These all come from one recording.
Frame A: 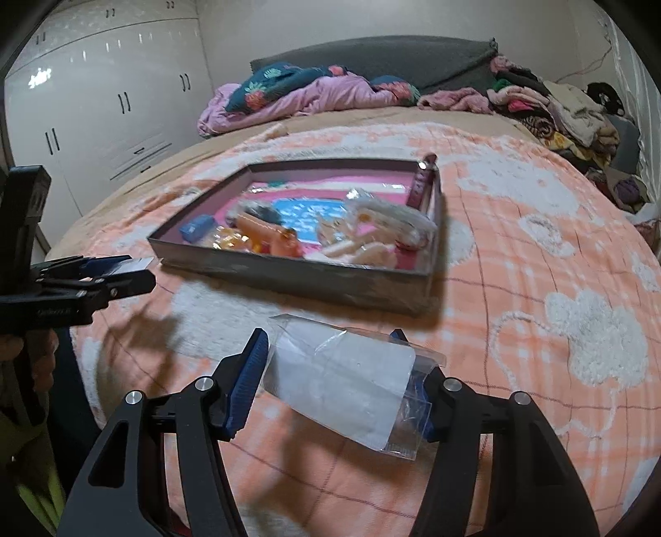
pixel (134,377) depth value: 16.0cm
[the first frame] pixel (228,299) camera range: 21.2cm
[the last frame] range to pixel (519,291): 15.7cm
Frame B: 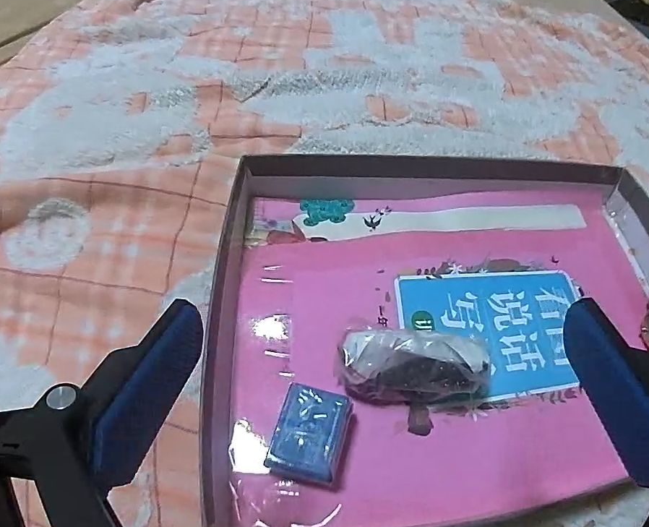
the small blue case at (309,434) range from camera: 19.1cm
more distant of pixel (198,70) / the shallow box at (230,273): Pixel (198,70)
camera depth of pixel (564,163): 29.7cm
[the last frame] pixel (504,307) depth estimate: 25.8cm
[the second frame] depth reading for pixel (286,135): 35.4cm
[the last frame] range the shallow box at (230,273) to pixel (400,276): 10.2cm
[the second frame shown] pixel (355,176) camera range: 30.0cm
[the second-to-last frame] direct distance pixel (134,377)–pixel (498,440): 25.3cm
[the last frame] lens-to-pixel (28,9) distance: 58.8cm
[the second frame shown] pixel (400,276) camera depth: 27.2cm
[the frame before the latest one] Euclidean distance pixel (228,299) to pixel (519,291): 24.4cm
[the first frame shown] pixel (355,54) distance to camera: 147.6cm
